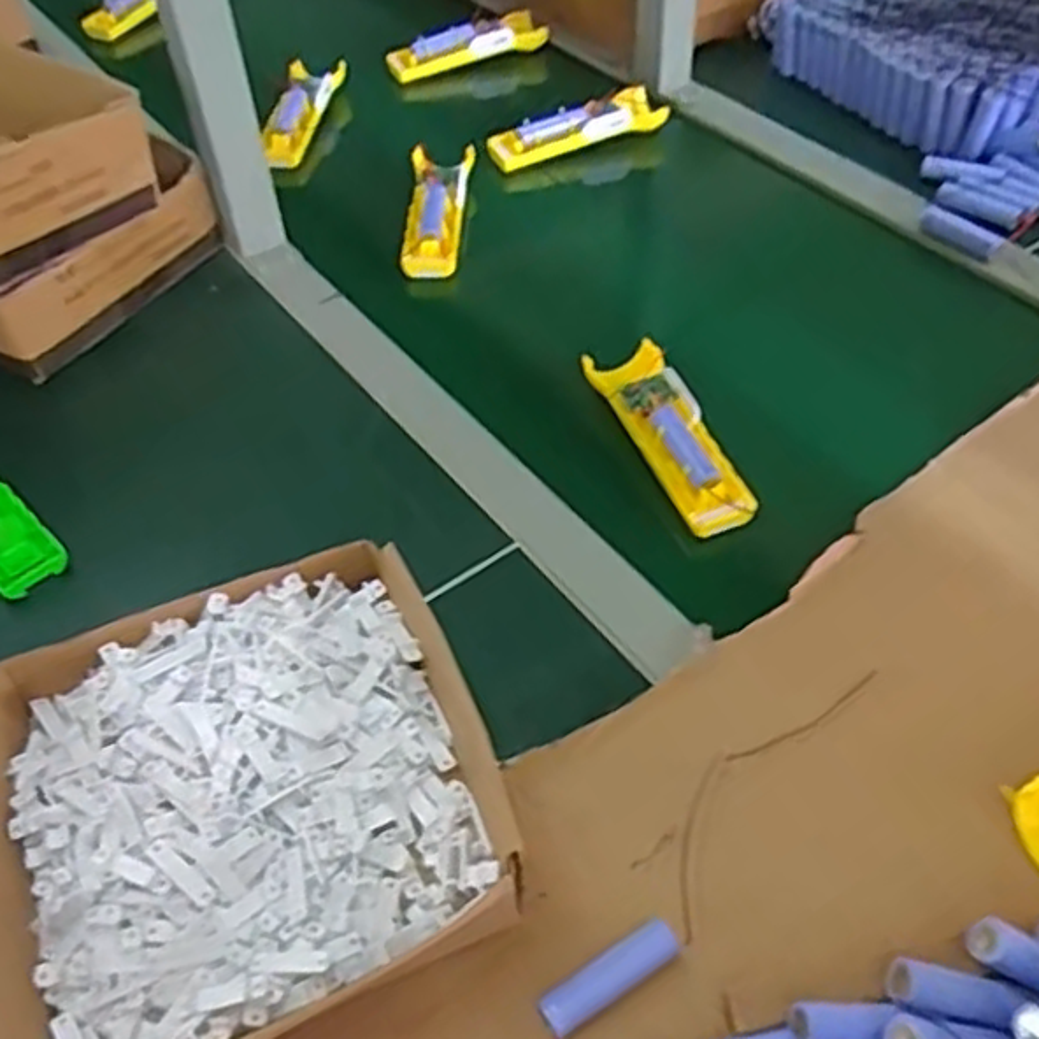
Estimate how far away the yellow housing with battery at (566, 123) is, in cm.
96.7
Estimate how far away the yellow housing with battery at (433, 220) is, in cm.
88.2
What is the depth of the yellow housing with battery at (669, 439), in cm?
68.6
